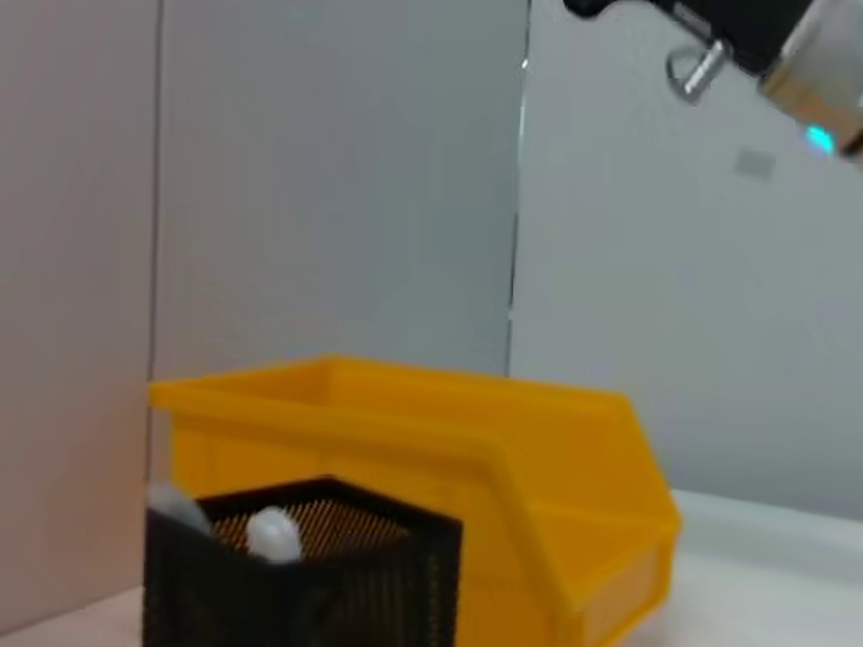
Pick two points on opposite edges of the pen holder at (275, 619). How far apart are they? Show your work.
Physical size ≈ 9.5 cm
Edge pixels: (144, 619), (455, 619)
Apparent size = 455 - 144 = 311 px
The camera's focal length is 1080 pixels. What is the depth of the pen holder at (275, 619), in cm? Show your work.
Depth = focal length × physical size / apparent size = 1080 × 9.5 / 311 = 33.0 cm
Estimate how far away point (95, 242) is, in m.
0.533
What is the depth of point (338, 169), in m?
0.699
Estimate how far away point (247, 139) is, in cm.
62.2
